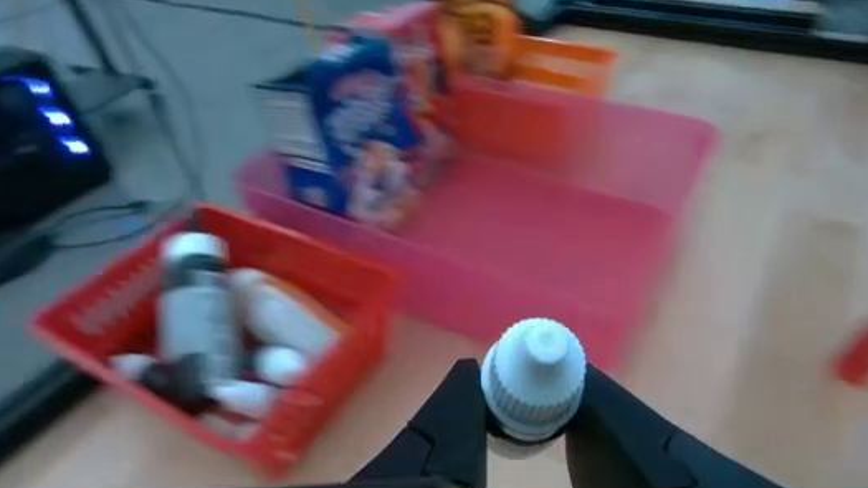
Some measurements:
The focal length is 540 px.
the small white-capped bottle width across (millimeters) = 19
